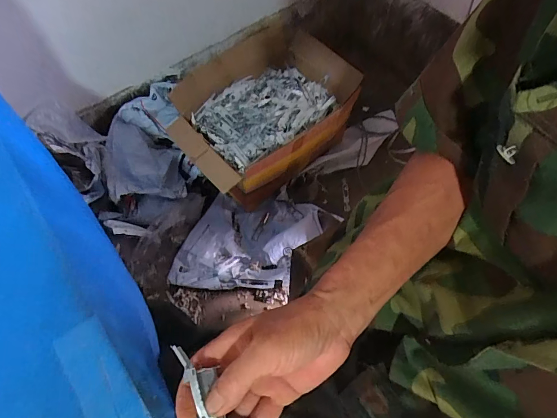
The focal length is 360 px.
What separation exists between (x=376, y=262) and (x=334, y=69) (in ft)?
2.759

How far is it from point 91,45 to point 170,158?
13.17 inches

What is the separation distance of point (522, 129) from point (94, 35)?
947 mm

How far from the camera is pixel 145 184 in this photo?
0.960m

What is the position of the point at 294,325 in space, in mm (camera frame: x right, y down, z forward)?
(12, 89, 272)

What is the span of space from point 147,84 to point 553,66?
93.0 cm

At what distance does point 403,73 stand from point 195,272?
3.188 feet

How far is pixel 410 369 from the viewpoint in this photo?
0.336 meters

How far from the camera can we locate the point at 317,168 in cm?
112.9

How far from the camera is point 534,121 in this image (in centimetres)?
20.2

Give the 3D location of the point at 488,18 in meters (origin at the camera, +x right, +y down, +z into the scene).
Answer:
(0.161, -0.146, 0.270)

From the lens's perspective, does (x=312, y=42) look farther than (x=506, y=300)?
Yes

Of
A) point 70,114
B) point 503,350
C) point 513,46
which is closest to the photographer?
point 503,350

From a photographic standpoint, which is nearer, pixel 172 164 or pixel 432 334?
pixel 432 334

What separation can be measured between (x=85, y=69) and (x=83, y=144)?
0.846ft

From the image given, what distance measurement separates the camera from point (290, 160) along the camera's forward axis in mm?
977

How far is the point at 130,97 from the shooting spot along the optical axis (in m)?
0.980

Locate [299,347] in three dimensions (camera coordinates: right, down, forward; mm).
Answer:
(16, 103, 265)

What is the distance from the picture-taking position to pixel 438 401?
12.20 inches

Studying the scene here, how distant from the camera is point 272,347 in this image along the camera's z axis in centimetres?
26.1

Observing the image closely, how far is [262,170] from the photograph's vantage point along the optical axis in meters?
0.898

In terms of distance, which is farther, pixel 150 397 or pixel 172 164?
pixel 172 164

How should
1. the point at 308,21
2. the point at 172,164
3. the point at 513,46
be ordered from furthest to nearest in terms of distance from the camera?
the point at 308,21 → the point at 172,164 → the point at 513,46
